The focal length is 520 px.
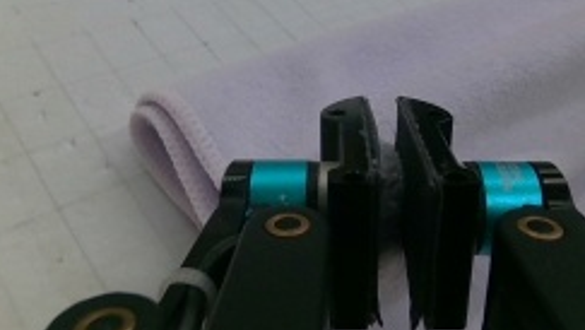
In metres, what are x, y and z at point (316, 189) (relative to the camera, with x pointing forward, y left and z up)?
(0.085, -0.004, -0.004)

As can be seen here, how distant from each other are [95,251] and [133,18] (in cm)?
10.9

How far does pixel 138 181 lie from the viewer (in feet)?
0.562

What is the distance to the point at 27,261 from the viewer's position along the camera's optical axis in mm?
148

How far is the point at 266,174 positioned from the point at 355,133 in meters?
0.018

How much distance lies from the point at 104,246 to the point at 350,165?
9.7 centimetres

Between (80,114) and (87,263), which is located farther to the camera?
(80,114)

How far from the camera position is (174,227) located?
0.164 metres

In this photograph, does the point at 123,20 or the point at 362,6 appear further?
the point at 362,6

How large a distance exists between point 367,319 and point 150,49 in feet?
0.522

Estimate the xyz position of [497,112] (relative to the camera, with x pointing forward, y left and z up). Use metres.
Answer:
(0.187, -0.075, 0.019)

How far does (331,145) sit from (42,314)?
0.091 m

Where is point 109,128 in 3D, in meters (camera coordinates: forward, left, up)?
(0.182, 0.062, 0.013)

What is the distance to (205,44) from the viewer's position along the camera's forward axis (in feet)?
0.722

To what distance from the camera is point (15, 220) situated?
15.4cm

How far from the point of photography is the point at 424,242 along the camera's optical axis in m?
0.085

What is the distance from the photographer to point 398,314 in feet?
0.523

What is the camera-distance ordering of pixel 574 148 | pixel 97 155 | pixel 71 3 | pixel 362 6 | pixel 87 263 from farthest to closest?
pixel 362 6
pixel 71 3
pixel 574 148
pixel 97 155
pixel 87 263

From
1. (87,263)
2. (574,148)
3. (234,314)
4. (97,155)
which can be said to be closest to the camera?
(234,314)

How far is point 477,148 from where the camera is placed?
18.1cm

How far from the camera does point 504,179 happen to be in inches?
3.29

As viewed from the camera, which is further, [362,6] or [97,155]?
[362,6]

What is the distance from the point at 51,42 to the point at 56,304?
0.105 metres
